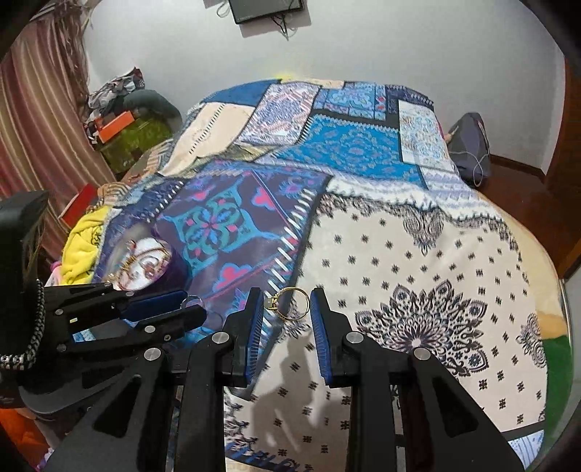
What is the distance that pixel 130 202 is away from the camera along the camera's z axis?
0.38 meters

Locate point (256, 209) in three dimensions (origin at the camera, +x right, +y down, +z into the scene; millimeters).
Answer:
(-28, -32, 231)

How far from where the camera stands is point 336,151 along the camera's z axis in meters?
0.42

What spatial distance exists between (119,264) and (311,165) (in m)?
0.30

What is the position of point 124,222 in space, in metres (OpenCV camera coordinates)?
(-0.245, -0.028, 0.282)

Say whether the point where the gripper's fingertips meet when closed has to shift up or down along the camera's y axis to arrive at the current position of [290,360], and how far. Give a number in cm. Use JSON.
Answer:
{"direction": "down", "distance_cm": 5.4}

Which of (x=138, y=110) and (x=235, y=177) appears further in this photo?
(x=138, y=110)

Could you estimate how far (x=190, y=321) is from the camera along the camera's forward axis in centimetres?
14.1

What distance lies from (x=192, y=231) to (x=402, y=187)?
25.9 centimetres

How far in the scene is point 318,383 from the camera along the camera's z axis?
137 mm

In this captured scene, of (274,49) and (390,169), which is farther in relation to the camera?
(274,49)

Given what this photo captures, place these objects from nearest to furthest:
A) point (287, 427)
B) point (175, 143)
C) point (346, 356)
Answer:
point (346, 356), point (287, 427), point (175, 143)

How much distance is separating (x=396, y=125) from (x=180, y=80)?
5.030 ft

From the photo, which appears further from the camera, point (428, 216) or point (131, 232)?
point (131, 232)

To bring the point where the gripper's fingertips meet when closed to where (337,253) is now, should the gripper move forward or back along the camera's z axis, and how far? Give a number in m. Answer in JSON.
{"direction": "forward", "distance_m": 0.062}

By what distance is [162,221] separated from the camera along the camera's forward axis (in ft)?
0.85

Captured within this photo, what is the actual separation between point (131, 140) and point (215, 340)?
1.70 metres

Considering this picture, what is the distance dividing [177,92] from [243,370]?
6.025 feet

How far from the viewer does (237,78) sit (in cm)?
115.4

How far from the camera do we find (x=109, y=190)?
0.81 metres

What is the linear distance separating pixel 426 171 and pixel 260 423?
1.452ft

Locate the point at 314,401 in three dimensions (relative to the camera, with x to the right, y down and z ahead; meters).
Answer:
(0.022, 0.113, 0.127)

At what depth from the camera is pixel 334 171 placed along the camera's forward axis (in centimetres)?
30.9

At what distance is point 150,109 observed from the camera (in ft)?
4.04

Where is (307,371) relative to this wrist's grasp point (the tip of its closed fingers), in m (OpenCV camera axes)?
(0.017, 0.060, 0.016)

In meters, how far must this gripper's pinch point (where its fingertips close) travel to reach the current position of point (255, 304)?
0.03

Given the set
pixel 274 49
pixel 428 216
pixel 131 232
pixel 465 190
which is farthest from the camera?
pixel 274 49
